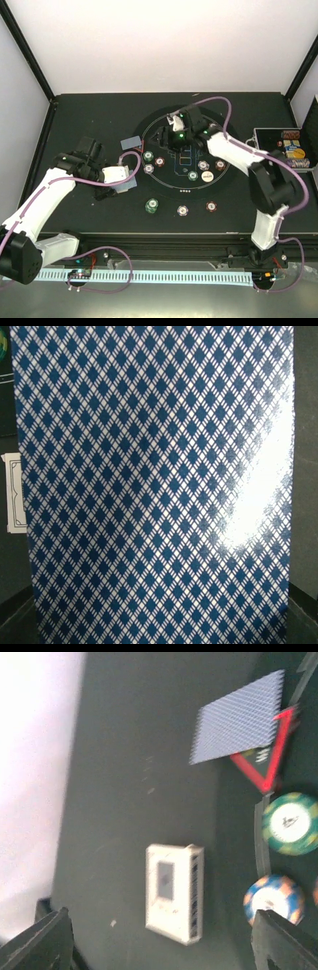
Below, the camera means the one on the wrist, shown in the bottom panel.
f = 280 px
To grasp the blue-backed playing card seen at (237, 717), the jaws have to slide right.
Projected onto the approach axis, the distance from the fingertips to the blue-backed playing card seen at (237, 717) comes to 19 cm.
